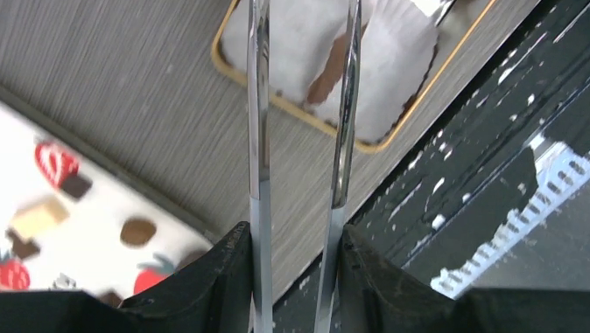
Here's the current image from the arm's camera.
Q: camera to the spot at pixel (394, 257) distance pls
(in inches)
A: 12.7
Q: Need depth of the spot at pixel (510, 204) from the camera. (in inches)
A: 11.9
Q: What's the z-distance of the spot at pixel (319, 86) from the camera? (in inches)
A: 9.3
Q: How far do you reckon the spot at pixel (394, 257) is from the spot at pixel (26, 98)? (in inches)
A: 11.9
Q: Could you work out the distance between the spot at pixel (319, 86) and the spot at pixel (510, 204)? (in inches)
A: 7.5
